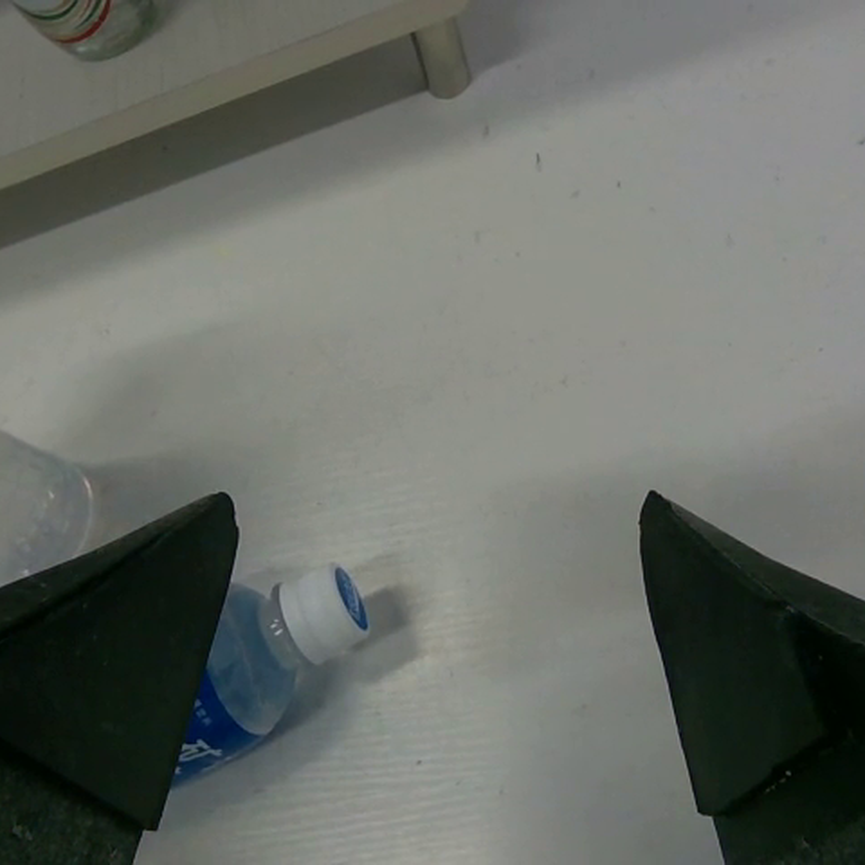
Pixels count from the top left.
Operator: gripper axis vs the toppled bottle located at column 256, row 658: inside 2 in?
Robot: Nope.
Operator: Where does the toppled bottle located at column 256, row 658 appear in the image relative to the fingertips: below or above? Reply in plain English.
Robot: The toppled bottle located at column 256, row 658 appears below the fingertips in the image.
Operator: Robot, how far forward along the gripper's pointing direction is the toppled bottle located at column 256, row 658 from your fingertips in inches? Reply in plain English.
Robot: Looks like 0.5 in.
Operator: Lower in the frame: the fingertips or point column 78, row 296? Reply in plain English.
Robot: The fingertips are lower in the frame.
